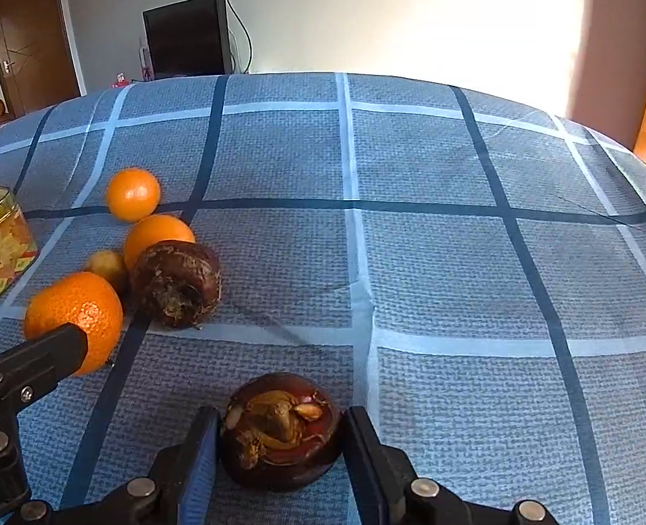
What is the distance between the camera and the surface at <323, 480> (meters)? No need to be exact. Around 0.11 m.
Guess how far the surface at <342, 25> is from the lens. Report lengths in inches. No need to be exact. Around 47 in.
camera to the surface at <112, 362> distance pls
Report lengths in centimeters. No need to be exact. Around 14 cm.
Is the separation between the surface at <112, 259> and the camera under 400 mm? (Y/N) Y.
